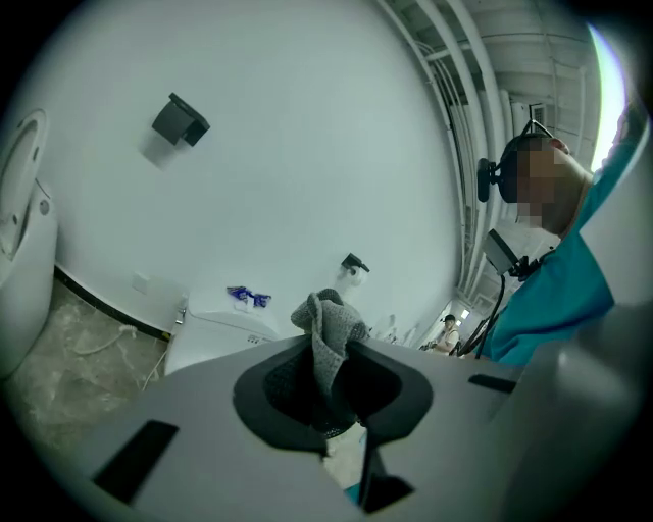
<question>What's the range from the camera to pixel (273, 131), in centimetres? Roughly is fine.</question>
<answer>50 cm.</answer>
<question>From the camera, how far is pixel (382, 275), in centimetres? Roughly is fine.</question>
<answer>134 cm.</answer>
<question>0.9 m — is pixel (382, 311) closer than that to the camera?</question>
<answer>No.</answer>
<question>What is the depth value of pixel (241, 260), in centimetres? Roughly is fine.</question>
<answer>69 cm.</answer>
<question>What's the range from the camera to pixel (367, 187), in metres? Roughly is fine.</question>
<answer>0.85 m.</answer>
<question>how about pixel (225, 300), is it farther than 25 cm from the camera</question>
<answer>Yes.</answer>
